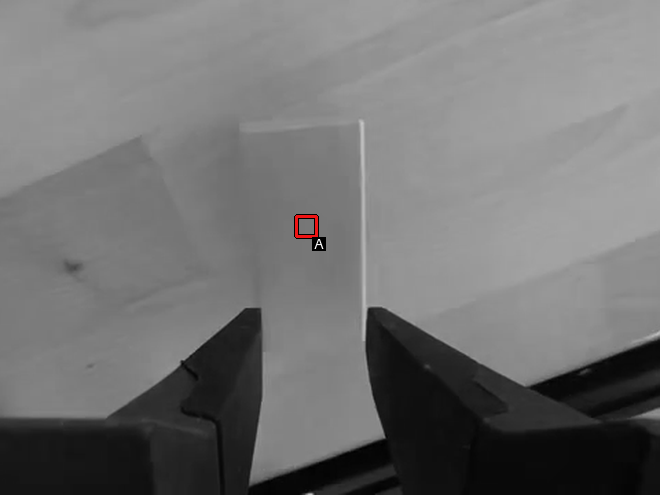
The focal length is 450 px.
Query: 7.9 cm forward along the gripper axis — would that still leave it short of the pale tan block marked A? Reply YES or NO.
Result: NO
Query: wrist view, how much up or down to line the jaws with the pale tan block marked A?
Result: 1.3 cm up
